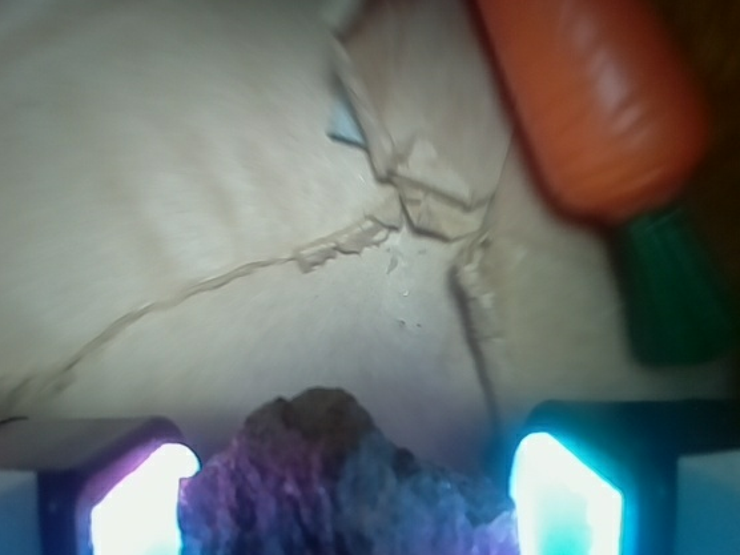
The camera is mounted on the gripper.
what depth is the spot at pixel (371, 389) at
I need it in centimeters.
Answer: The spot at pixel (371, 389) sits about 9.3 cm away.
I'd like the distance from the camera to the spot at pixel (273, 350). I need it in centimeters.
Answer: Looks like 9.1 cm.
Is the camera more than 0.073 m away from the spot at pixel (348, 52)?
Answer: Yes.
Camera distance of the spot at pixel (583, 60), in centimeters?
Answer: 7.9 cm from the camera.
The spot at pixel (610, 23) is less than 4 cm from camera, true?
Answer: No.
